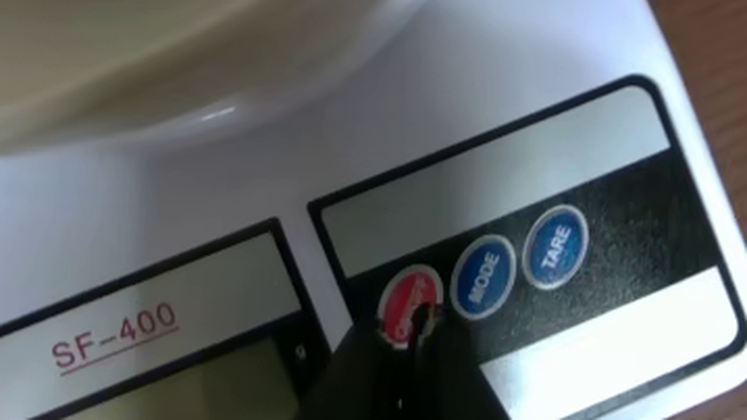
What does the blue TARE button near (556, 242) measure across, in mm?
The real-world width of the blue TARE button near (556, 242) is close to 11 mm.
